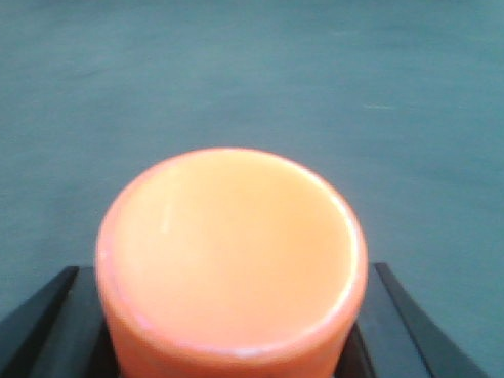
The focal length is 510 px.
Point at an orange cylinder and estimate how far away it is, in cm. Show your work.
Location: (231, 263)
Edges: (98, 285), (365, 285)
Apparent size = 365 - 98 = 267 px
True size ≈ 4.4 cm
Distance = focal length · true size / apparent size = 510 · 4.4 / 267 = 8.4 cm
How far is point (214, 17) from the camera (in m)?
0.536
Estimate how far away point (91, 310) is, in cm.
9.5
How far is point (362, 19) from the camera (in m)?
0.537
